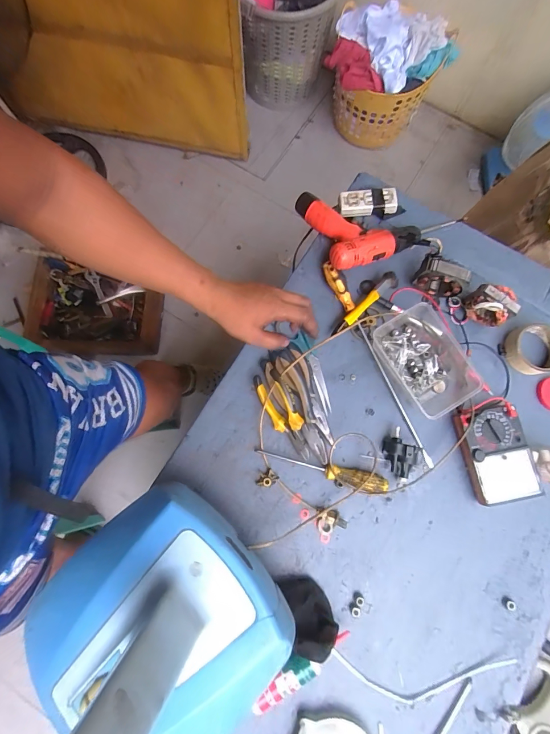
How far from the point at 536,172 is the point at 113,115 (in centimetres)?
149.3

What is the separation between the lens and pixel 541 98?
3.368 ft

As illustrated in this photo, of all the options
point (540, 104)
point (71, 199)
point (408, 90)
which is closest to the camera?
point (71, 199)

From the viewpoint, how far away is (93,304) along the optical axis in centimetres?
132.6

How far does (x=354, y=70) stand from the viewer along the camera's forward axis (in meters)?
1.206

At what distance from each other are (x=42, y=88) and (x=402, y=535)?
6.094ft

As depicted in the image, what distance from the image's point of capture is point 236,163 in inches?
59.70

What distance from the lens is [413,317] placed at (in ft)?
2.207

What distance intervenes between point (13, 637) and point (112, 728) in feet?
4.703

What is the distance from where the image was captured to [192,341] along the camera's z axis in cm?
139.2

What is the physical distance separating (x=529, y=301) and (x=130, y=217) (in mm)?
732

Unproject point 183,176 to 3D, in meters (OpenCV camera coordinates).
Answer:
(-0.408, -0.841, 1.550)

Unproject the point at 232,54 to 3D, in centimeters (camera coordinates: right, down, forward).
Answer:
(-13.7, -99.0, 109.5)

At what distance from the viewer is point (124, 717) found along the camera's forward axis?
0.283m

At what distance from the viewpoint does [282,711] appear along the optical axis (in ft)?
1.942

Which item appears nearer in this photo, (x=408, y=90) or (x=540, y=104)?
(x=540, y=104)

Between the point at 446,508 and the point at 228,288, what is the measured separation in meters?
0.513

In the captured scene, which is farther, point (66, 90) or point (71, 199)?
point (66, 90)

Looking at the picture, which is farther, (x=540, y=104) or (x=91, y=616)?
(x=540, y=104)

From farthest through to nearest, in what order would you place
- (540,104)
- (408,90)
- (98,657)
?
(408,90), (540,104), (98,657)

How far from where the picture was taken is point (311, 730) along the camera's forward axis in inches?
22.38

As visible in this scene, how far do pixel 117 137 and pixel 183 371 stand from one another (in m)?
1.086

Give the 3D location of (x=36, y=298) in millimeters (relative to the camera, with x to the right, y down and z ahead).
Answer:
(-872, -255, 1295)
